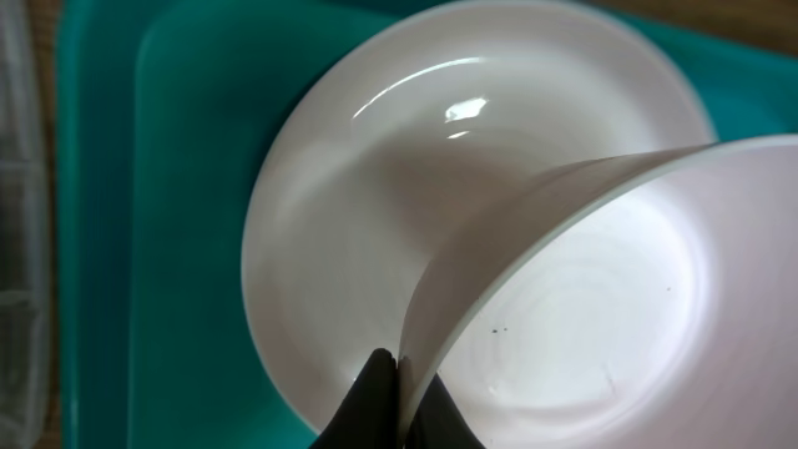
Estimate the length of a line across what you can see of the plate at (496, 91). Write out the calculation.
Physical size: about 17.4 cm
Opposite edges: (246, 307), (625, 28)
Size in pixels = sqrt((625 - 246)^2 + (307 - 28)^2) = 471 px
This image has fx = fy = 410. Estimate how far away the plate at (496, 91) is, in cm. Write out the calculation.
Depth = focal length * physical size / size in pixels = 410 * 17.4 / 471 = 15.1 cm
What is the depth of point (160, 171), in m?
0.144
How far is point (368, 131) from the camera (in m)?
0.147
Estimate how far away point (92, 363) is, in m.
0.150
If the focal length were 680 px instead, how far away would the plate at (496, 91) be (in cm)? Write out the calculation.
Depth = focal length * physical size / size in pixels = 680 * 17.4 / 471 = 25.1 cm
